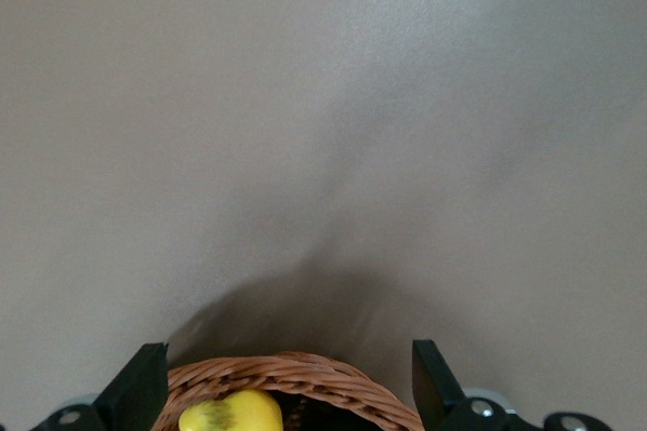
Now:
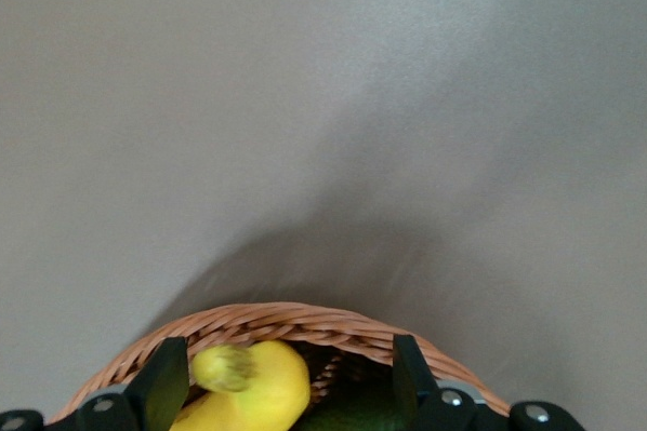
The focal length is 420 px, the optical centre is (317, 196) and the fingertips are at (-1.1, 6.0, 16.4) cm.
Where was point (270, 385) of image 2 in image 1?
[246, 430]
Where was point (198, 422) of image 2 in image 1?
out of view
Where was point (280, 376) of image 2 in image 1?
[256, 422]
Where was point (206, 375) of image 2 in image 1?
[191, 430]
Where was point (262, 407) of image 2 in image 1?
out of view
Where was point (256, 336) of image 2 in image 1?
[236, 386]
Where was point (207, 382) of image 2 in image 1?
out of view
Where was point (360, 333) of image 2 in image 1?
[324, 383]
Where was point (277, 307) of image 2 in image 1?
[254, 361]
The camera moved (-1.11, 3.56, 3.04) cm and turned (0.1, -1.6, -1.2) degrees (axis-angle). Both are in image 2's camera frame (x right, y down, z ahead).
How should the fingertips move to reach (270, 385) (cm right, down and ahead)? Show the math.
Same point in image 1: (246, 430)
Lens distortion: small
With the camera's turn undone = (246, 430) rotated by (-0.1, 1.6, 1.2) degrees = (253, 429)
Shift in y = 429 - 385 = 44 px
Pixels from centre = 429 - 196 = 233 px
Depth = (focal length * move down - pixels from centre * move ahead) / shift = (420 * 3.56 - 233 * 3.04) / 44 = (1495.2 - 708.32) / 44 = 786.88 / 44 = 17.9 cm
Right of the camera = (x - centre x) * depth / focal length = (270 - 317) * 17.9 / 420 = -2.0 cm
Down from the camera = (y - centre y) * depth / focal length = (385 - 196) * 17.9 / 420 = 8.1 cm
Offset = (right, down, depth) - fingertips = (-2.0, 8.1, 17.9) - (-1.1, 6.0, 16.4) = (-0.9, 2.1, 1.5) cm
Between the fingers? no
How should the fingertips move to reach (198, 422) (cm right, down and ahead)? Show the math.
Same point in image 1: out of view, so can't triangulate
Estimated depth ~ 18.9 cm
Right of the camera = (x - centre x) * depth / focal length = (198 - 317) * 18.9 / 420 = -5.4 cm
Down from the camera = (y - centre y) * depth / focal length = (422 - 196) * 18.9 / 420 = 10.2 cm
Offset = (right, down, depth) - fingertips = (-5.4, 10.2, 18.9) - (-1.1, 6.0, 16.4) = (-4.3, 4.2, 2.5) cm
Between the fingers? no
